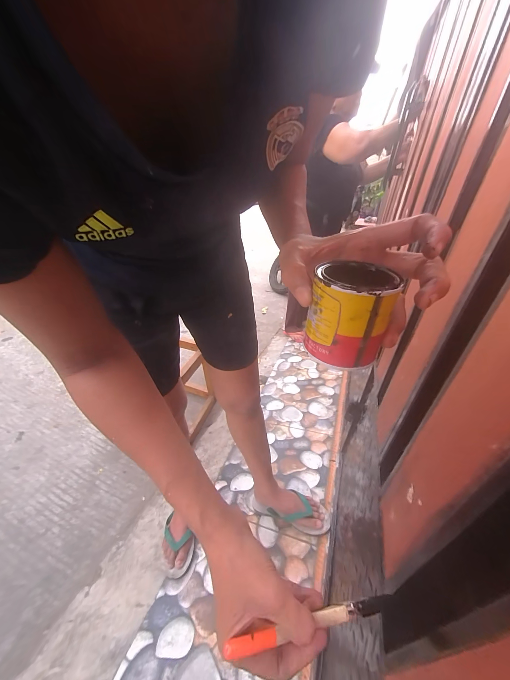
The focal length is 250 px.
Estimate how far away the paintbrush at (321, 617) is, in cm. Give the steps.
Opposite edges: (222, 651), (389, 596)
True size across the line of sight ≈ 14.5 cm
Size in the image = sqrt((389 - 222)^2 + (651 - 596)^2) = 176 px
Distance = focal length * true size / size in the image = 250 * 14.5 / 176 = 20.6 cm
